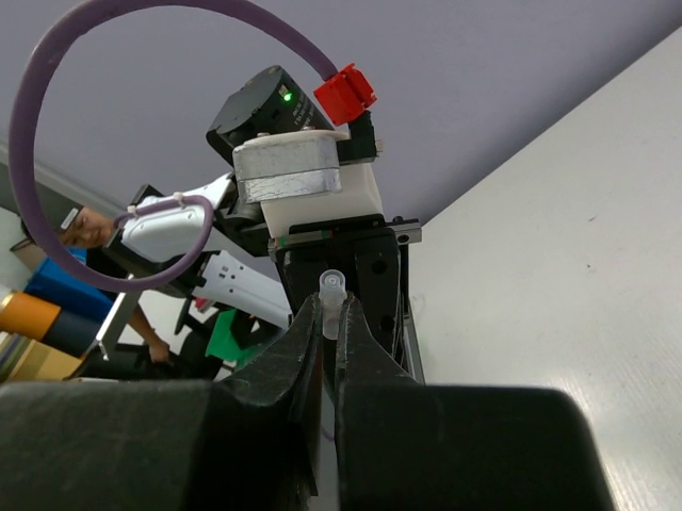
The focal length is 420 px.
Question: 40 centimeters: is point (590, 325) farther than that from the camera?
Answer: Yes.

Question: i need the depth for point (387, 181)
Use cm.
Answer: 80.6

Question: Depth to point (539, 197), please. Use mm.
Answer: 637

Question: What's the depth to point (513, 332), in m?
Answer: 0.555

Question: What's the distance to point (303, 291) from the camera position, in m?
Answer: 0.210

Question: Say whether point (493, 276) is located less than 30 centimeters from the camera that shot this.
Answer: No.

